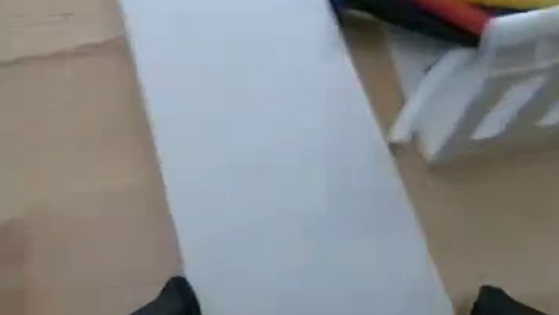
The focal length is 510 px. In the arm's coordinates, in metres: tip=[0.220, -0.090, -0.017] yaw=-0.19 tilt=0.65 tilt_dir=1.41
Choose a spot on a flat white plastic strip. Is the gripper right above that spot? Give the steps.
Flat white plastic strip: at (292, 236)
Where the gripper would land: (326, 313)
Offset right in the image ≈ -0.007 m
Offset up in the image ≈ 0.016 m
Image right, in the arm's axes = (cos(yaw), sin(yaw)) = (cos(-0.19), sin(-0.19)) = (0.982, -0.189)
Image up, in the arm's axes = (-sin(yaw), cos(yaw)) = (0.189, 0.982)
Move = offset right × image right + offset up × image up = -0.007 × (0.982, -0.189) + 0.016 × (0.189, 0.982) = (-0.004, 0.017) m
New position = tip + move = (0.220, -0.090) + (-0.004, 0.017) = (0.216, -0.073) m
Length of the move = √((-0.004)² + 0.017²) = 0.017 m
Lined up (within 0.02 m)? 0.017 < 0.02, so yes
